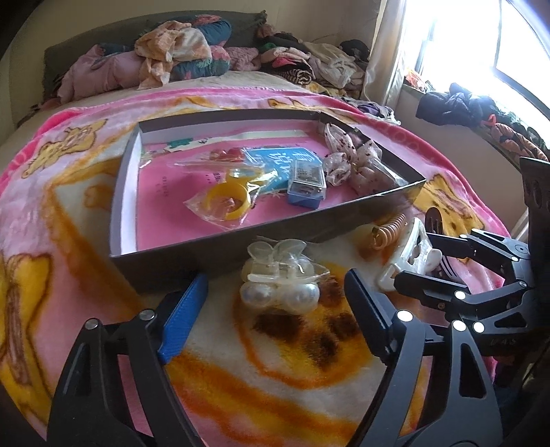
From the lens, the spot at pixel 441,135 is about 112.3 centimetres away.
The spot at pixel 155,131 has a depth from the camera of 23.6 centimetres.
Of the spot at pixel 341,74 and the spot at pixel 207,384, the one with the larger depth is the spot at pixel 341,74.
